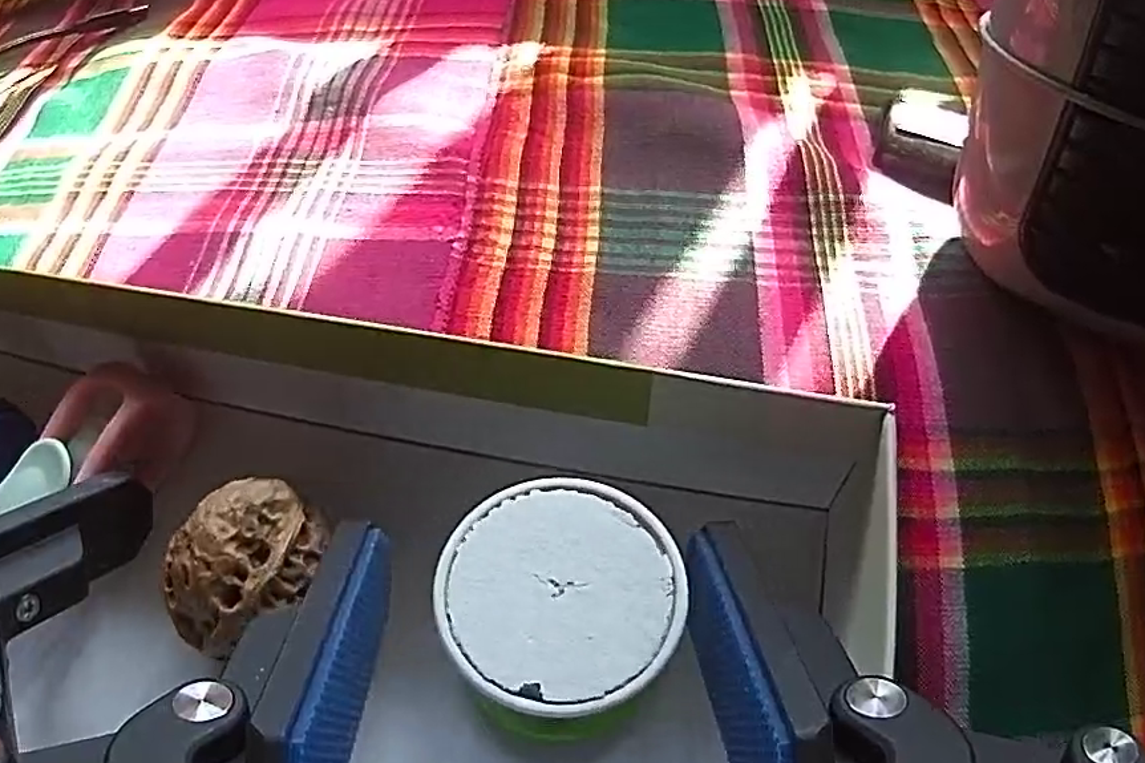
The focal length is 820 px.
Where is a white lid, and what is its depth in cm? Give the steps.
Pixel: (559, 600)
Opposite edges: (437, 621), (687, 579)
Size in pixels = √((687 - 437)² + (621 - 579)²) = 254 px
Physical size ≈ 3.4 cm
Distance = focal length × physical size / size in pixels = 820 × 3.4 / 254 = 11.0 cm
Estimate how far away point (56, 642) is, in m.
0.132
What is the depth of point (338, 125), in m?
0.217
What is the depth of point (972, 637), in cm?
12.5
